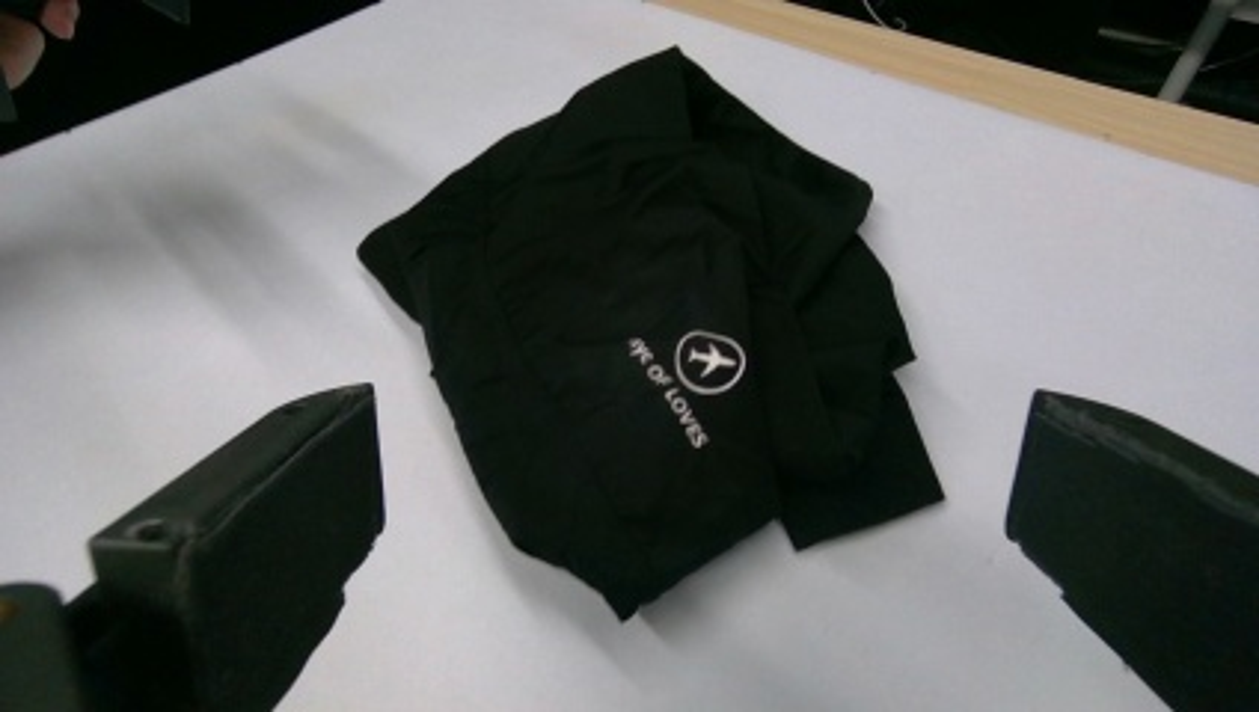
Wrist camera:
What would you say the width of the garment at column 654, row 312 is (inches)? Reply in plain English.
From the image, the width of the garment at column 654, row 312 is estimated at 7.2 in.
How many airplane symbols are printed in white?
There is one airplane symbol.
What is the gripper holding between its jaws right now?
Nothing, its jaws are open
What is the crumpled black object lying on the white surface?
A piece of black clothing or fabric
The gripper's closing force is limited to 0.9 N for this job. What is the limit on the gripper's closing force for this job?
The closing force is limited to 0.9 N.
